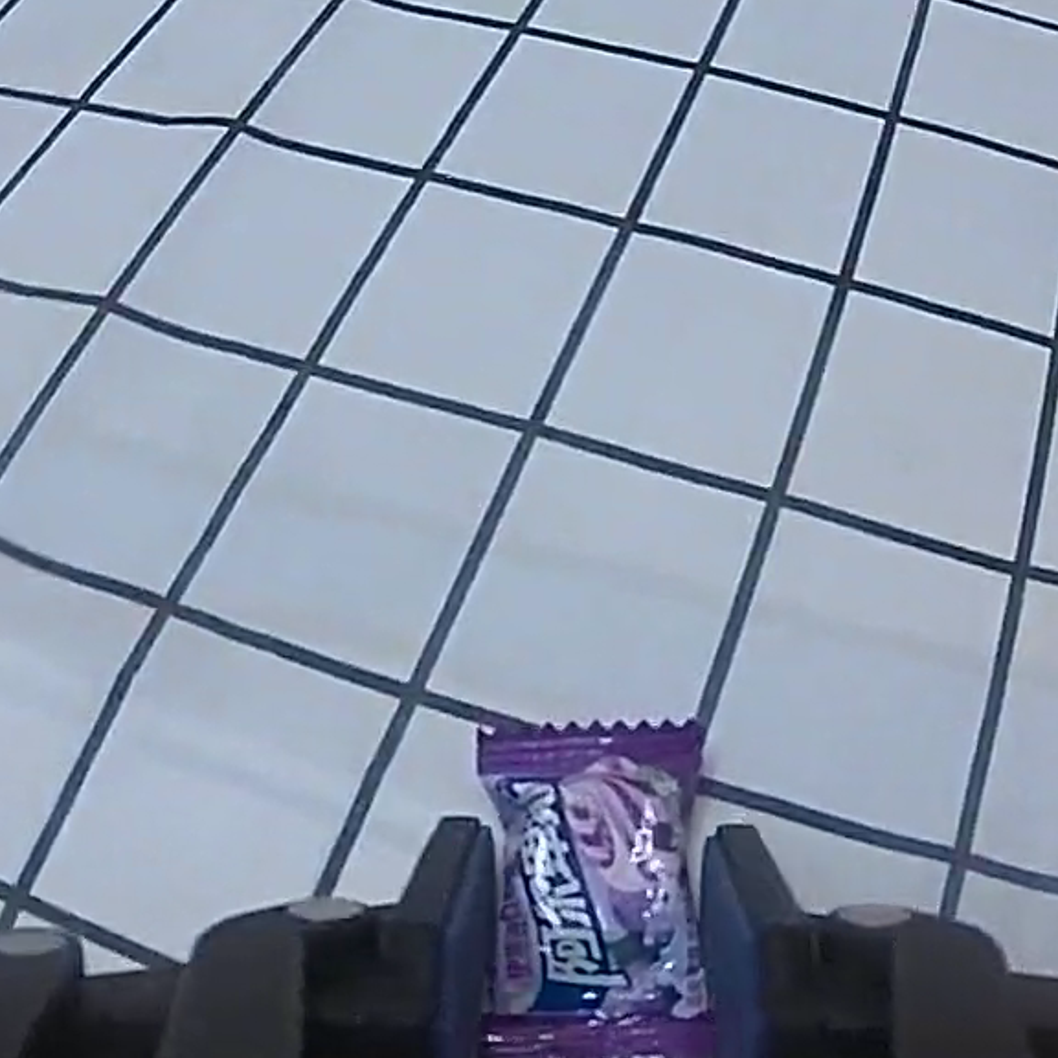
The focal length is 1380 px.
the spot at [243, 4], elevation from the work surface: 0cm
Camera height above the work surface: 17cm
